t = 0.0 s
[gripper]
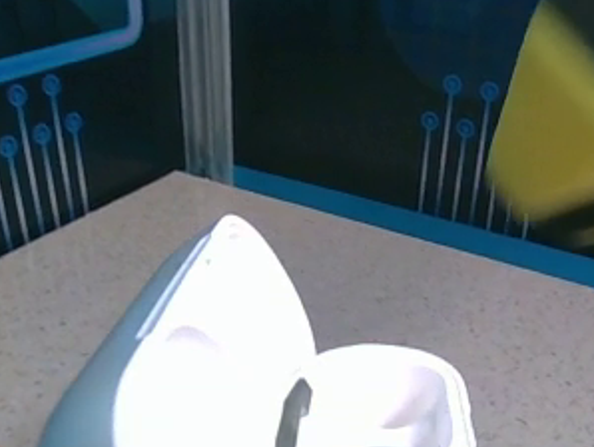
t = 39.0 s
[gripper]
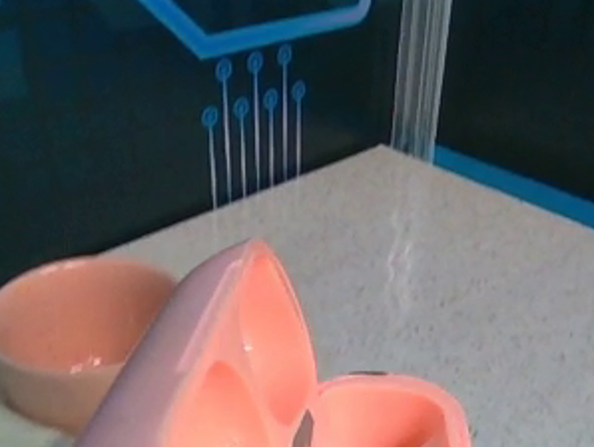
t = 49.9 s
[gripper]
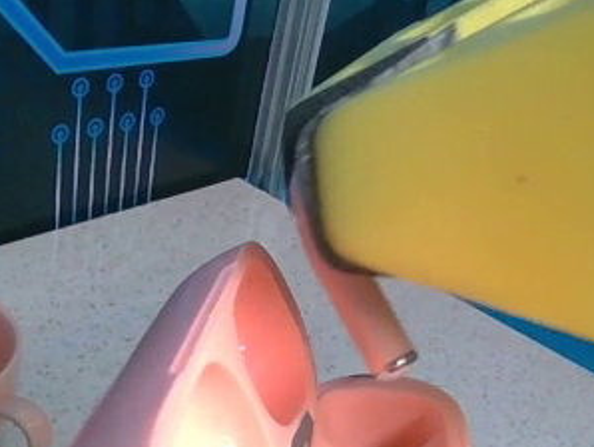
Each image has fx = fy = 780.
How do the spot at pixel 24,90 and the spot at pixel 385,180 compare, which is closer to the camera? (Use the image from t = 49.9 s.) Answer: the spot at pixel 385,180
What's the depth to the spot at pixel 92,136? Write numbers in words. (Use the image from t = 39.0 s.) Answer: sixty-three centimetres
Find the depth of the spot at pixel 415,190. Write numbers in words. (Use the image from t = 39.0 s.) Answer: seventy-eight centimetres
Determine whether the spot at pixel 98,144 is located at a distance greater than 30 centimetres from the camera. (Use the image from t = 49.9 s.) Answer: yes
